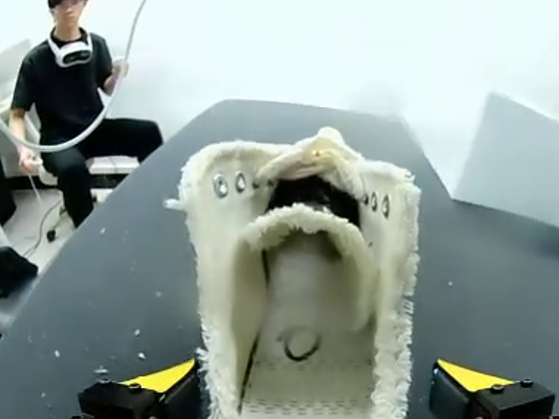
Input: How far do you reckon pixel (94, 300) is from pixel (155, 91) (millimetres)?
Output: 1629 millimetres
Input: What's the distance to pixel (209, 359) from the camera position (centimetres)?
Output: 9.7 centimetres
